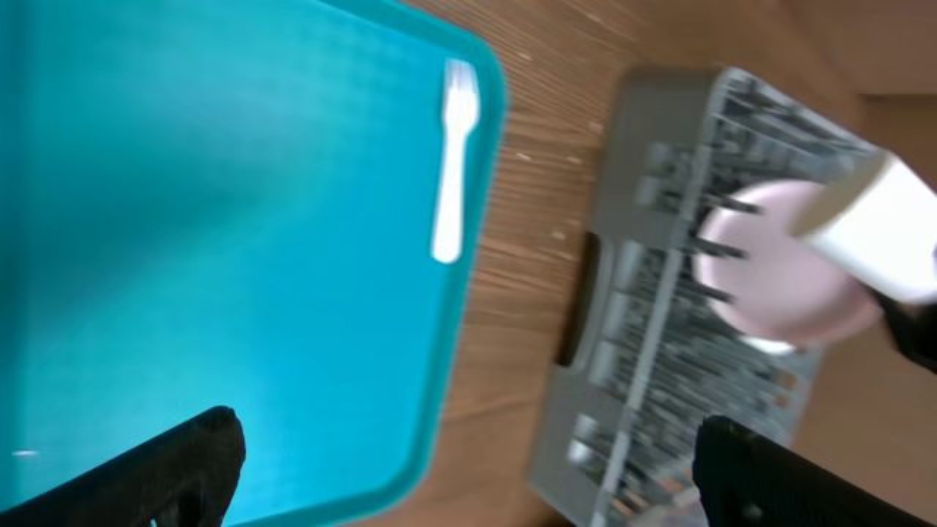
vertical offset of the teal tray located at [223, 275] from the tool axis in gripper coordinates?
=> Down 7.2 cm.
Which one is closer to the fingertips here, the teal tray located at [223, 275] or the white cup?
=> The teal tray.
